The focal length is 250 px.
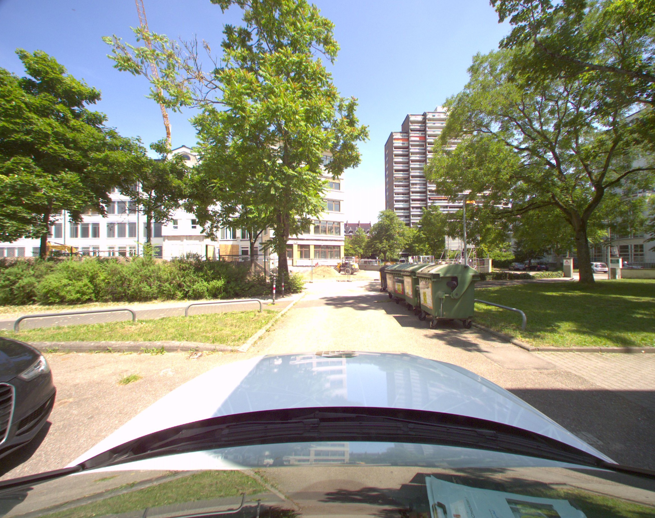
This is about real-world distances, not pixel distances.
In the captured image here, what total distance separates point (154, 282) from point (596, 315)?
1396 cm

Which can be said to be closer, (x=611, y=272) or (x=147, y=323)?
(x=147, y=323)

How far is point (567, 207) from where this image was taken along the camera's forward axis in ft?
44.6

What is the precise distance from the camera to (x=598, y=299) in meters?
8.60

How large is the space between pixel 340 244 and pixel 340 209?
6.23 metres

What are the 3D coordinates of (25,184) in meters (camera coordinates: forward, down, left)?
(8.67, -2.56, 10.83)

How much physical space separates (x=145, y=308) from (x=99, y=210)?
19.1 ft

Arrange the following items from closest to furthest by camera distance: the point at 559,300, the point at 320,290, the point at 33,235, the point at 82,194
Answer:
the point at 559,300
the point at 33,235
the point at 82,194
the point at 320,290

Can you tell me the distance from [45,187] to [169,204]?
12.8ft

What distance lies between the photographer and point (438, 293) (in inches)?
214

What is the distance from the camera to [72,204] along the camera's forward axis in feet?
30.6

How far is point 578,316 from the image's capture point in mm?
5987

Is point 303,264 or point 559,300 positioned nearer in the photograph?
point 559,300

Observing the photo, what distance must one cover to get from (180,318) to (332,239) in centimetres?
3690

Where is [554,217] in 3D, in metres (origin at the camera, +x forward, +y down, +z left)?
(15.67, -2.49, -14.19)

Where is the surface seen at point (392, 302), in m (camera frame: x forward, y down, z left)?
(9.40, 1.71, -2.31)

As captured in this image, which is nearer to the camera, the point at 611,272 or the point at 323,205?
the point at 323,205

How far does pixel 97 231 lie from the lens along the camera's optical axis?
44.2 meters

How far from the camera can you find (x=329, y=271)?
31.5 meters

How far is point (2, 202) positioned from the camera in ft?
27.8

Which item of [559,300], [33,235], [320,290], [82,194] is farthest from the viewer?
[320,290]

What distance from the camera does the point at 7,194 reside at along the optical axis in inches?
339

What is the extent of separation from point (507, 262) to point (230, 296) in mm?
57565
